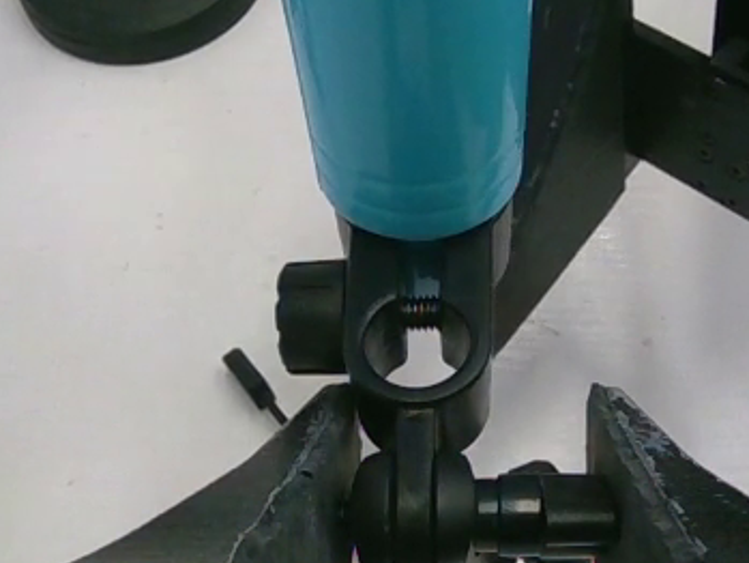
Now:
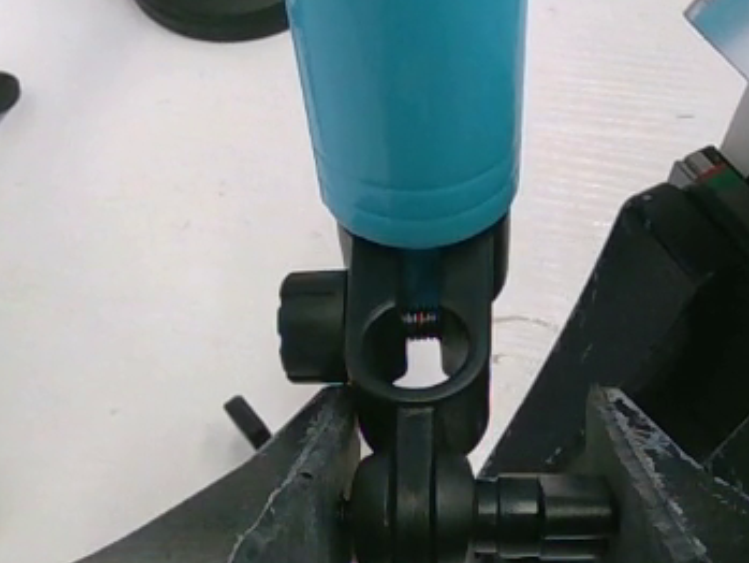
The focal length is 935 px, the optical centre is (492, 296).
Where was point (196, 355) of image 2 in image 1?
[154, 408]
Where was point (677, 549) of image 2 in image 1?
on the gripper
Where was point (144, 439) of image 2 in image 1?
[109, 508]
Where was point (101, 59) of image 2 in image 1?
[8, 98]
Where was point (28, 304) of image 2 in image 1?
out of view
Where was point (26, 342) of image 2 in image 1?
out of view
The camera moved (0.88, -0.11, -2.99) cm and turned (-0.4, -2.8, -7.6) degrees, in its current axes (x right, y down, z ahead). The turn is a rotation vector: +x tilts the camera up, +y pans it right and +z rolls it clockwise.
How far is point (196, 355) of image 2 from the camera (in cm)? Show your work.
In image 1: (154, 408)
Lens distortion: small
With the camera's turn undone = (154, 408) rotated by (0.4, 2.8, 7.6) degrees = (194, 358)
Disparity in y = 358 - 355 = 3 px, too small to triangulate
Depth ≈ 35.9 cm
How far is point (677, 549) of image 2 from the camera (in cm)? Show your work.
In image 1: it moves with the camera, so can't triangulate
Depth ≈ 8.4 cm
